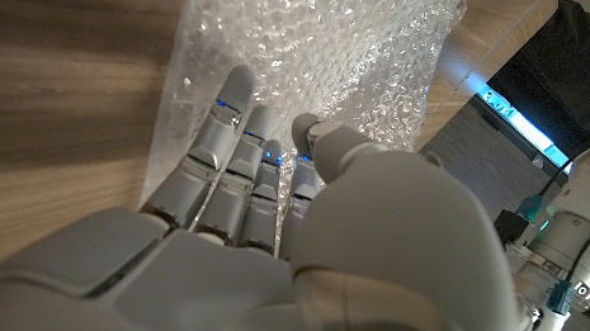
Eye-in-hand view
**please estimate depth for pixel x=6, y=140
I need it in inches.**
about 4.5 inches

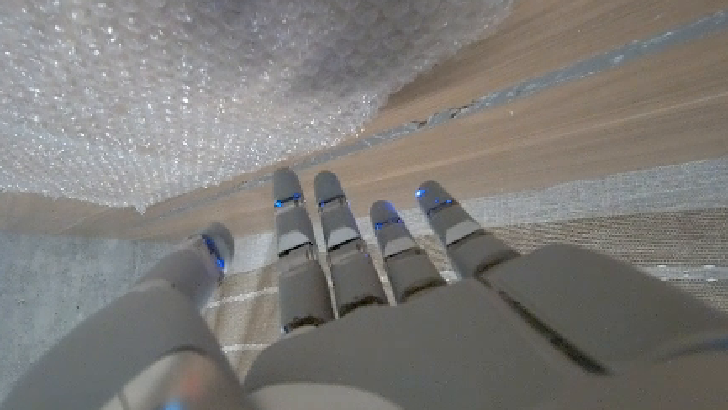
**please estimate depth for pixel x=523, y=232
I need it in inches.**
about 18.9 inches

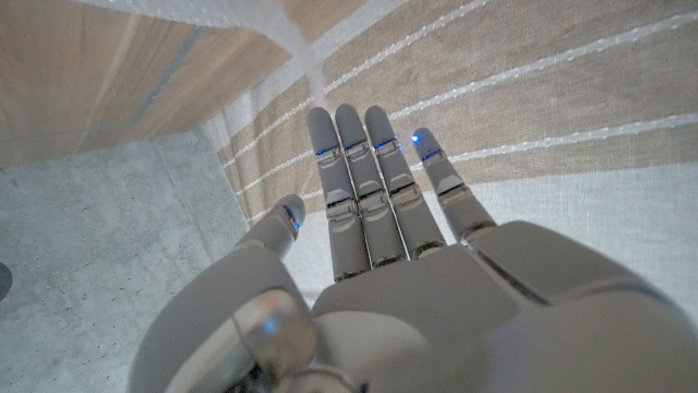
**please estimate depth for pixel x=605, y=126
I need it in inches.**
about 13.4 inches

